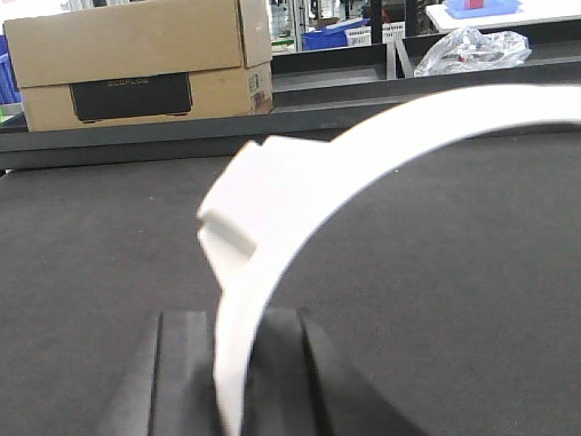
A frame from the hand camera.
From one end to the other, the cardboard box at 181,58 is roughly 490mm.
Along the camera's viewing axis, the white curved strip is 97mm out.
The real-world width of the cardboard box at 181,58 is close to 210mm.
